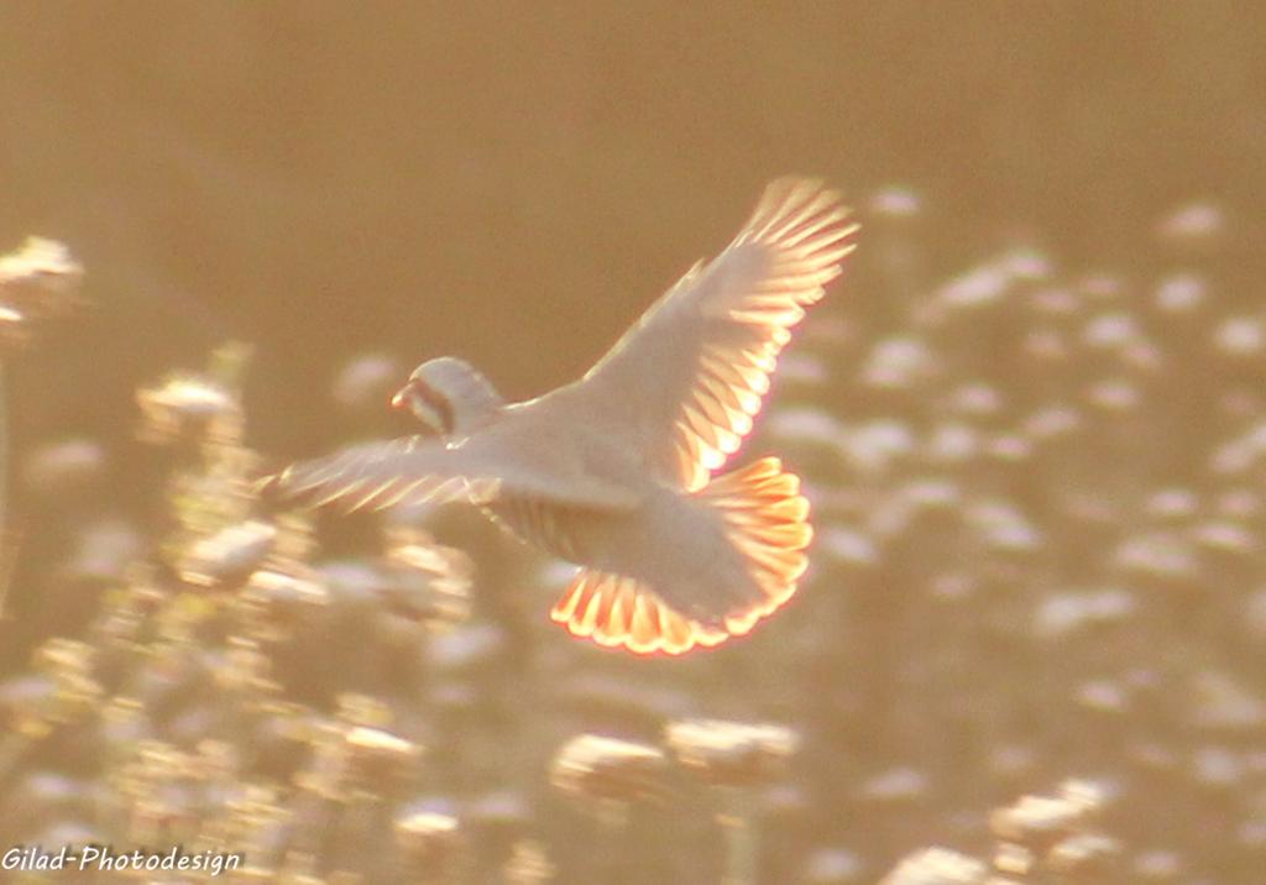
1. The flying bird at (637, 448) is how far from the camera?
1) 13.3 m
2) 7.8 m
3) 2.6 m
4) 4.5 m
3)
